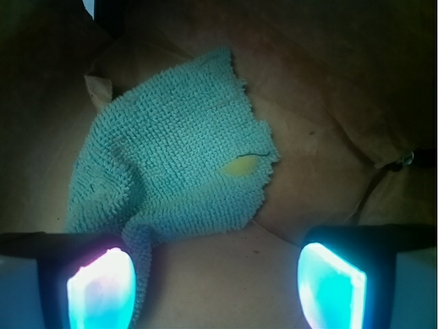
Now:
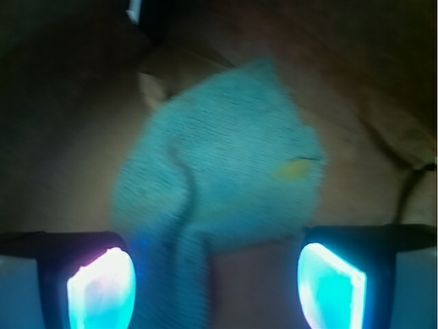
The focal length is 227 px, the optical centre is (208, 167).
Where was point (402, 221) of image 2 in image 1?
[360, 221]
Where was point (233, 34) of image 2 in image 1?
[187, 23]
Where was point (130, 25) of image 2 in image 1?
[87, 21]
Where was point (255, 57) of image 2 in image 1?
[211, 46]
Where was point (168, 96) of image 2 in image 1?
[113, 97]
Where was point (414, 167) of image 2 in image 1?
[376, 166]
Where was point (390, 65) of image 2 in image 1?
[348, 53]
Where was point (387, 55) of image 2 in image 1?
[343, 43]
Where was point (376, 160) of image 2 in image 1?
[341, 154]
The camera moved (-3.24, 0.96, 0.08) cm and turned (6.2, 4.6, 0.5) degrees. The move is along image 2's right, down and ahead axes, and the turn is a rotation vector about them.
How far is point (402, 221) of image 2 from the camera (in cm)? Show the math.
Same point in image 1: (360, 221)
Lens distortion: too large to triangulate
Estimated depth ≈ 10.5 cm
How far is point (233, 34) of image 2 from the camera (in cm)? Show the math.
Same point in image 1: (187, 23)
Lens distortion: small
With the camera's turn undone = (187, 23) rotated by (-6.2, -4.6, -0.5) degrees = (169, 54)
Parallax in x = 169 - 233 = -64 px
Pixels from centre = 169 - 208 = -39 px
Depth = (focal length · move right - pixels from centre · move ahead) / parallax = (227 · (-3.24) - (-39) · 0.08) / (-64) = (-735.48 - (-3.12)) / (-64) = -732.36 / (-64) = 11.4 cm
